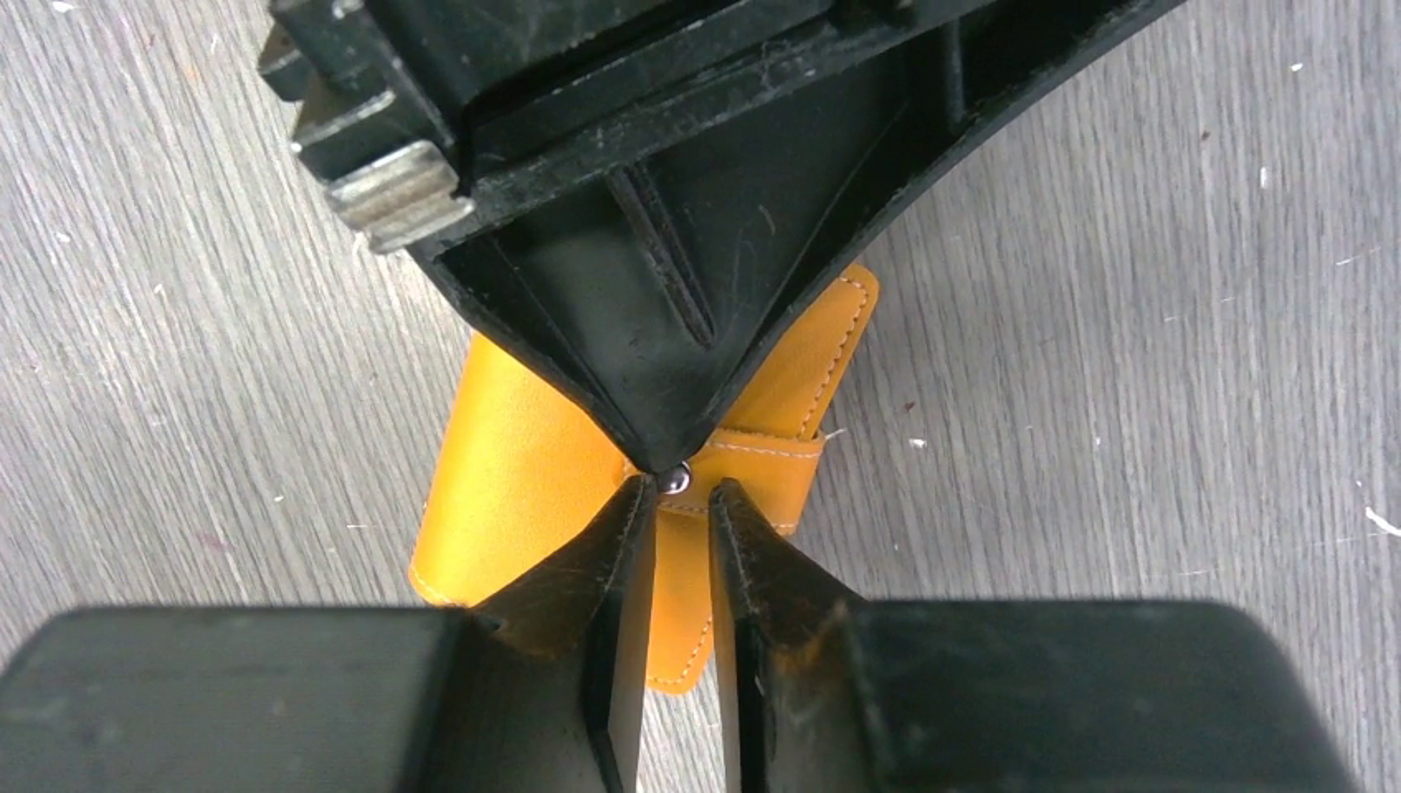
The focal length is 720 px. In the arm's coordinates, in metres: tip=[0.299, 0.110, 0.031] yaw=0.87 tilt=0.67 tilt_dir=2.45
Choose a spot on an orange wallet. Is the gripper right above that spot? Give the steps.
Orange wallet: at (532, 466)
Going straight down, the gripper lands at: (677, 492)
Error right in the image: about -0.030 m
Error up in the image: about 0.006 m
Image right, in the arm's axes = (cos(yaw), sin(yaw)) = (cos(0.87), sin(0.87)) = (0.645, 0.764)
Image up, in the arm's axes = (-sin(yaw), cos(yaw)) = (-0.764, 0.645)
Move = error right * image right + error up * image up = -0.030 * (0.645, 0.764) + 0.006 * (-0.764, 0.645) = (-0.024, -0.019) m
Target = tip + move = (0.299, 0.110) + (-0.024, -0.019) = (0.275, 0.091) m
Distance to move = sqrt((-0.024)^2 + (-0.019)^2) = 0.031 m
Lined up (within 0.02 m)? 0.031 >= 0.02, so no
